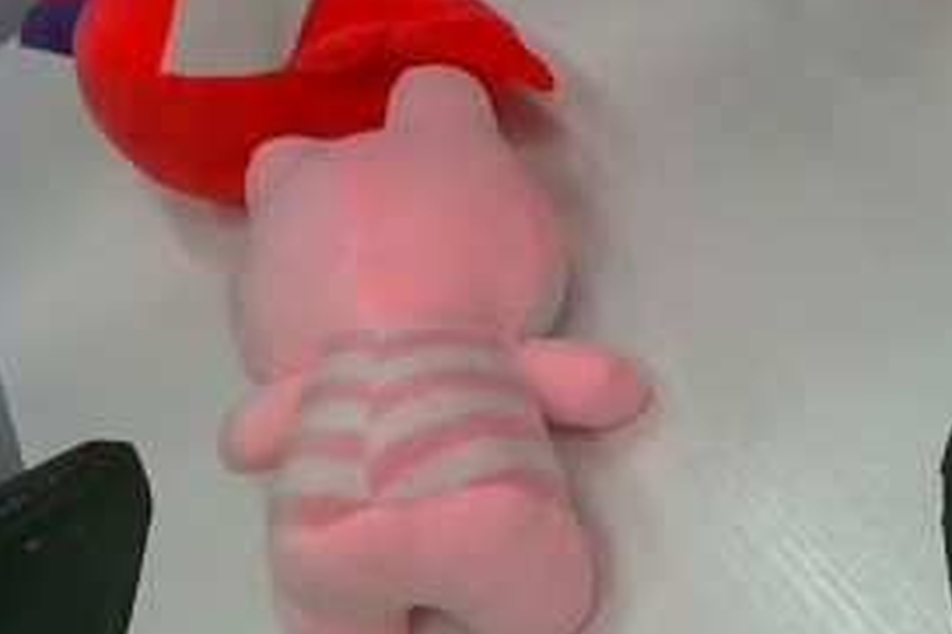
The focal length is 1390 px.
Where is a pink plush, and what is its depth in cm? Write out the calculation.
Location: (397, 292)
Opposite edges: (221, 449), (545, 336)
Size in the image = sqrt((545 - 221)^2 + (449 - 336)^2) = 343 px
Physical size: about 10.9 cm
Distance = focal length * physical size / size in the image = 1390 * 10.9 / 343 = 44.2 cm
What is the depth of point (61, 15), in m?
0.570
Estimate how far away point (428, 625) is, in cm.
42.9
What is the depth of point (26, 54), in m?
0.762
